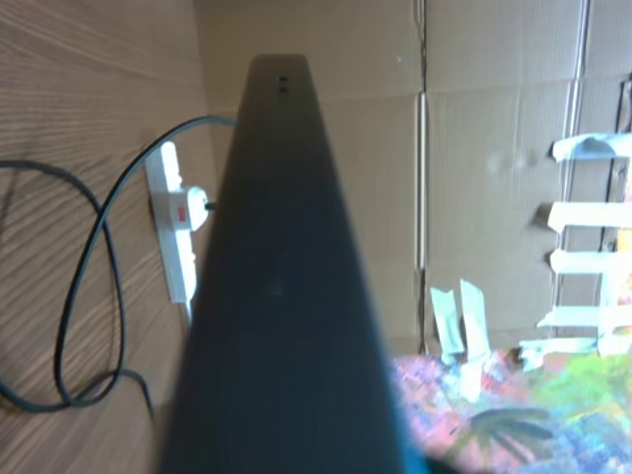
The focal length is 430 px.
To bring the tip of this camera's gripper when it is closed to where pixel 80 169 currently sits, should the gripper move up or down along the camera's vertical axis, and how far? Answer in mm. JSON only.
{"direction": "up", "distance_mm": 92}

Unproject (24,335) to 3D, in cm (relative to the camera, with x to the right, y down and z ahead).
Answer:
(-18.9, 6.4, 26.1)

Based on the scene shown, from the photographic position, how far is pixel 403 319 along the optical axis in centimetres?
104.2

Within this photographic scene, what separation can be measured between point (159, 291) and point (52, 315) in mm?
223

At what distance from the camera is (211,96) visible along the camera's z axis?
0.866 meters

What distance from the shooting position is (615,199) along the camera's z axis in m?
0.981

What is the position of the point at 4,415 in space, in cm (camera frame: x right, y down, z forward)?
(-18.5, 10.6, 23.8)

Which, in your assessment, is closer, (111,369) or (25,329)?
(25,329)

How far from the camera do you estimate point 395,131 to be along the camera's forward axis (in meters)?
0.912

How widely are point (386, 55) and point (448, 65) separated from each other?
12.6 cm

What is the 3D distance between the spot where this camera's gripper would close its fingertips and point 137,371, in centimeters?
39.4

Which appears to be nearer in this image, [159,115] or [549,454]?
[159,115]

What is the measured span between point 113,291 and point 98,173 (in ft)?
0.366

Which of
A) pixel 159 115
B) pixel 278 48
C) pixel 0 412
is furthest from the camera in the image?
pixel 278 48

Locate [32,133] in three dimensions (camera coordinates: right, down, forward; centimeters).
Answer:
(-20.1, -7.3, 28.6)

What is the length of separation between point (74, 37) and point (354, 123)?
624 mm

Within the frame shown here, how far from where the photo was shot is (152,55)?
0.553 m

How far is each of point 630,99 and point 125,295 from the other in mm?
1028

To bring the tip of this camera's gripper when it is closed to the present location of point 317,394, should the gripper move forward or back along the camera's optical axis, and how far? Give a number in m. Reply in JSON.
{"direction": "back", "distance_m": 0.050}

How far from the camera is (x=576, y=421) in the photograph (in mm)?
1154

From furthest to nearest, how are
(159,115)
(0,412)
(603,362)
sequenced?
(603,362) > (159,115) > (0,412)

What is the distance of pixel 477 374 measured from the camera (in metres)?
1.100

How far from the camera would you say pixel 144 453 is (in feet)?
1.409

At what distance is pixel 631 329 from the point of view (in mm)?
1080

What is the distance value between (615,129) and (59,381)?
108.4 cm

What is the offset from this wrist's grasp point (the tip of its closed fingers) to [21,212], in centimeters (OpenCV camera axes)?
(-18.7, -5.0, 17.3)

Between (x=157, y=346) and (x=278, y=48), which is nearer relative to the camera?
(x=157, y=346)
